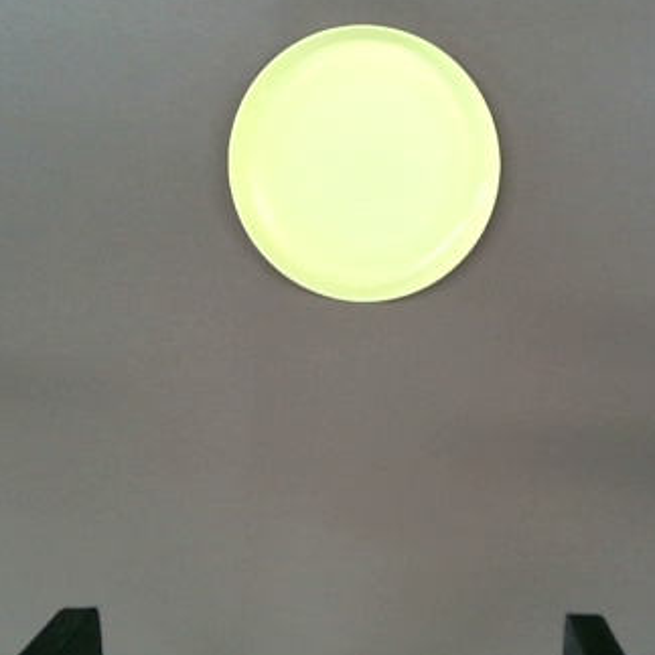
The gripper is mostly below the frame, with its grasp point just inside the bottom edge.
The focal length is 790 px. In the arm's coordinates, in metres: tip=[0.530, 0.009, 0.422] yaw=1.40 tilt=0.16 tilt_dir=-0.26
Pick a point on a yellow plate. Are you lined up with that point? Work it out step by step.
Yellow plate: pixel (361, 140)
Spot straight below the gripper: (378, 275)
Offset right in the picture: about -0.010 m
Offset up in the picture: about 0.094 m
Picture right, in the arm's axes = (cos(yaw), sin(yaw)) = (cos(1.40), sin(1.40)) = (0.170, 0.985)
Picture up, in the arm's axes = (-sin(yaw), cos(yaw)) = (-0.985, 0.170)
Move = offset right * picture right + offset up * picture up = -0.010 * (0.170, 0.985) + 0.094 * (-0.985, 0.170) = (-0.094, 0.006) m
Goal = tip + move = (0.530, 0.009) + (-0.094, 0.006) = (0.436, 0.015) m
Distance to move = sqrt((-0.094)^2 + 0.006^2) = 0.094 m
Lined up (within 0.02 m)? 0.094 >= 0.02, so no
